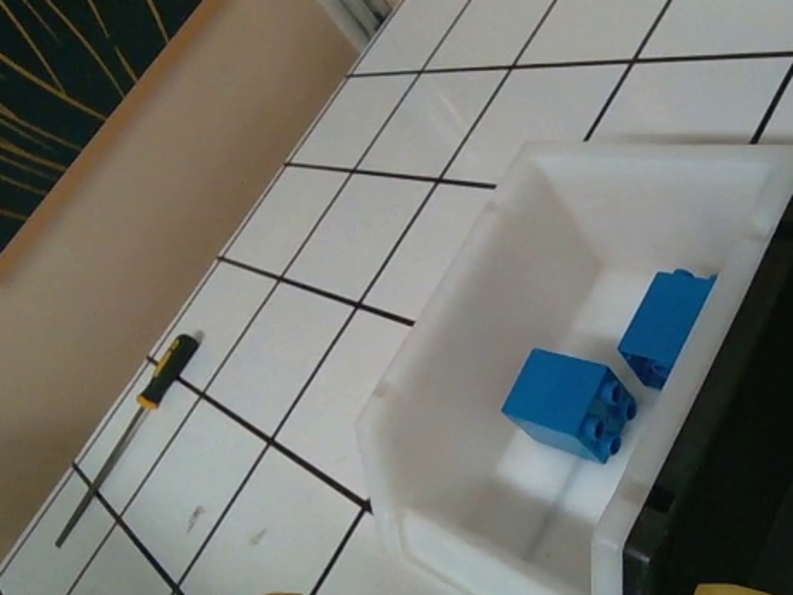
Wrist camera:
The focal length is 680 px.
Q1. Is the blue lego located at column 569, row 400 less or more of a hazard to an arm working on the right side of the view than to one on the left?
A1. More.

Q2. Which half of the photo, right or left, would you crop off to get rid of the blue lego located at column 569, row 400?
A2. Right.

